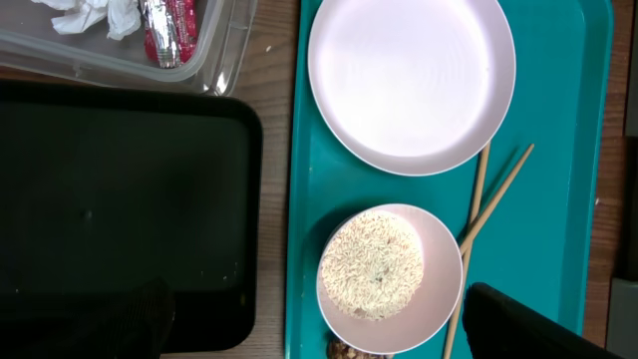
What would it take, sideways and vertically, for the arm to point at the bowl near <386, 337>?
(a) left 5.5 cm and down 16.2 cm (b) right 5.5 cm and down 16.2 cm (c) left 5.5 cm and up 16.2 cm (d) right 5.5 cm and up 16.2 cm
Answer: b
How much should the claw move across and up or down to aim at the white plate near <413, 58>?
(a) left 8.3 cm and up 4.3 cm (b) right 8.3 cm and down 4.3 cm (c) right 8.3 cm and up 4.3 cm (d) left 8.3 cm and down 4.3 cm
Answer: c
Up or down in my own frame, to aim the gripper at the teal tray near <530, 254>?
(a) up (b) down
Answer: b
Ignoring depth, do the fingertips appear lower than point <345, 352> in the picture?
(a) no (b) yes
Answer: a
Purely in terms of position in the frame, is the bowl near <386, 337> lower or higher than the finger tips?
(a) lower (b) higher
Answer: a
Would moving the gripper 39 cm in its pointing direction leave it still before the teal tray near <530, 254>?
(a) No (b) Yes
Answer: a
